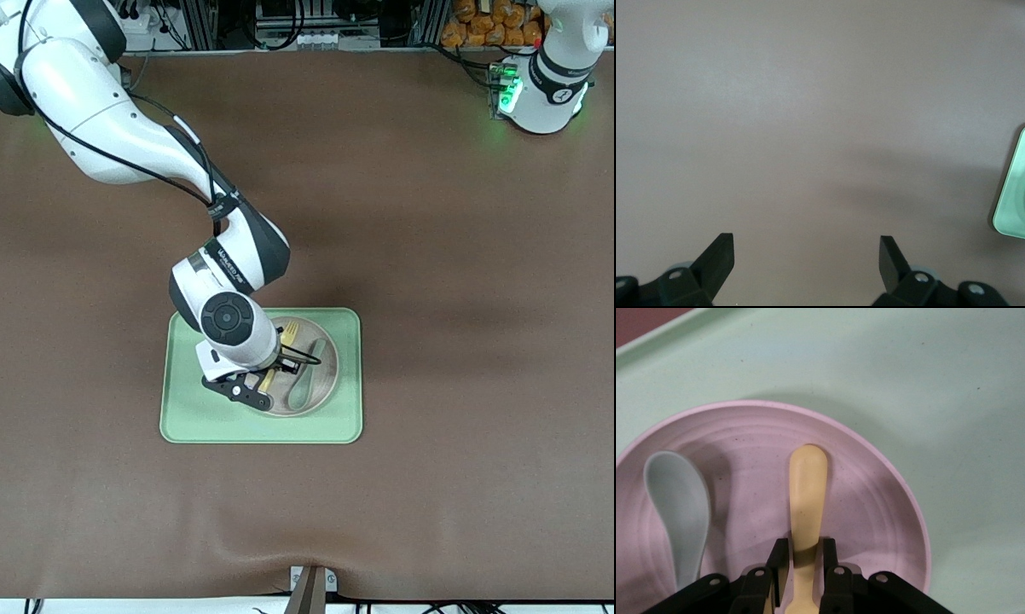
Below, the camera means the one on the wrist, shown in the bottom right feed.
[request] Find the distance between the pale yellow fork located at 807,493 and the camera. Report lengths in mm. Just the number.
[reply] 144
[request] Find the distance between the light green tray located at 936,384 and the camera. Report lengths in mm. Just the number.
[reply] 142
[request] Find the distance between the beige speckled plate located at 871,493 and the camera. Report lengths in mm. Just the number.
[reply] 150
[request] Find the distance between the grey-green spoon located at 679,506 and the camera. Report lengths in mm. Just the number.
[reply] 152
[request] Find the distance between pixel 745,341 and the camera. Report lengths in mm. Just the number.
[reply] 141
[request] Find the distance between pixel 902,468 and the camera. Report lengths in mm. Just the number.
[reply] 153
